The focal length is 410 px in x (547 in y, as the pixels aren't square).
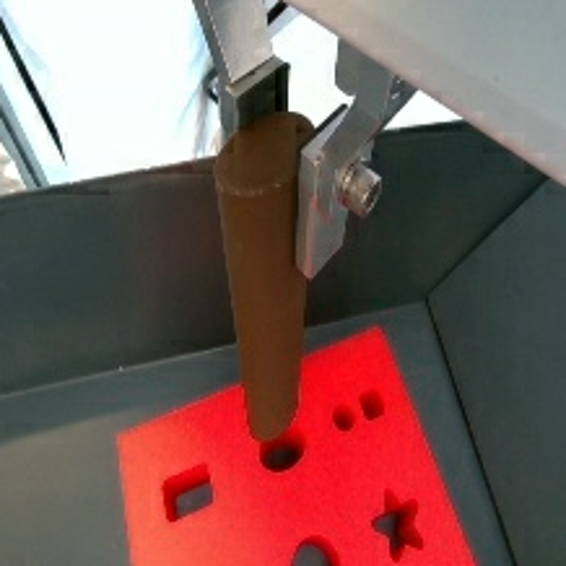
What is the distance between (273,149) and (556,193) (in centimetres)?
33.0

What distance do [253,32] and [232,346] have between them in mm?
293

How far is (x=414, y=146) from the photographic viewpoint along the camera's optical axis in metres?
0.323

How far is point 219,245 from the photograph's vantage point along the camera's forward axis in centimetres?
33.7

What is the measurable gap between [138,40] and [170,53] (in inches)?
0.99

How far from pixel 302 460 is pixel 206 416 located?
0.080 metres

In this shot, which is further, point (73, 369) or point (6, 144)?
point (73, 369)

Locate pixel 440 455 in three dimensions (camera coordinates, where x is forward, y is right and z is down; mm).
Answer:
(365, 141, 117)

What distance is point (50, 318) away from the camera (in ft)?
1.093

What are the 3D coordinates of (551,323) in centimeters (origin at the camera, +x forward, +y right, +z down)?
(34.1, 22.3, 2.5)

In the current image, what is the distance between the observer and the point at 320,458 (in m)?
0.310

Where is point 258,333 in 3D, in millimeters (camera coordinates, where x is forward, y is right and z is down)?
(166, -10, 16)

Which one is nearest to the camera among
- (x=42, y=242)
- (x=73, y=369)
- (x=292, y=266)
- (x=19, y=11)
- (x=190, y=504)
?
(x=292, y=266)

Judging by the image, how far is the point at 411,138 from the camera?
1.045 feet

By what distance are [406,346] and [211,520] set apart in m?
0.227

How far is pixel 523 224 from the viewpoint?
37.0 cm

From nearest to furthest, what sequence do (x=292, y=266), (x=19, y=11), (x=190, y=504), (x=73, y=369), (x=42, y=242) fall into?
(x=292, y=266), (x=19, y=11), (x=42, y=242), (x=190, y=504), (x=73, y=369)

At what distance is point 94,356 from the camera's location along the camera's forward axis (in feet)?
1.206

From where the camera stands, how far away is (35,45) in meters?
0.265

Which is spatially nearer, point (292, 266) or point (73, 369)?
point (292, 266)

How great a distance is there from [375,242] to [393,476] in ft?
0.496

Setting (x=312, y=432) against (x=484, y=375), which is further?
(x=484, y=375)

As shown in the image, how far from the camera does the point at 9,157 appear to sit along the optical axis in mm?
309
